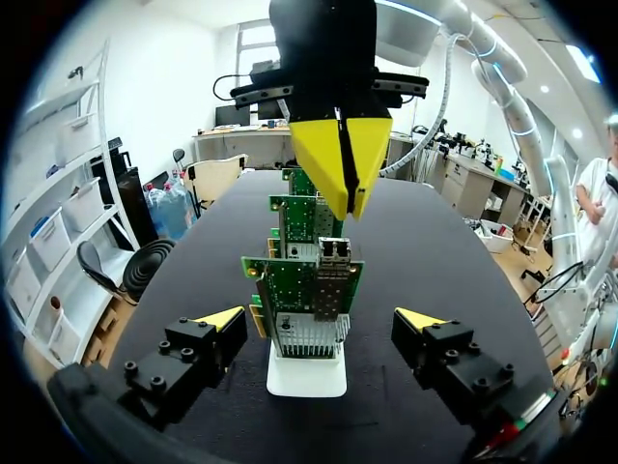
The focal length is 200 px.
(1) depth of pixel (431, 111)
A: 1.0 m B: 3.3 m C: 1.5 m D: 2.2 m
Solution: D
(2) depth of pixel (484, 242)
A: 1.5 m B: 0.7 m C: 3.1 m D: 0.3 m
Solution: A
(3) depth of pixel (351, 326)
A: 0.5 m B: 0.2 m
Solution: B
(4) depth of pixel (223, 80)
A: 1.6 m B: 2.3 m C: 3.2 m
Solution: B
(5) depth of pixel (191, 218)
A: 0.8 m B: 1.6 m
Solution: B
(6) Distance from camera: which is greater, pixel (302, 312) or pixel (306, 214)?
A: pixel (306, 214) B: pixel (302, 312)
Solution: A
(7) dist pixel (302, 312) to pixel (484, 242)?
A: 5.2 m B: 2.1 m C: 8.2 m D: 3.3 m
Solution: B
(8) what is distance between pixel (191, 218) and pixel (351, 326)
A: 1.9 m B: 1.2 m C: 0.8 m
Solution: A
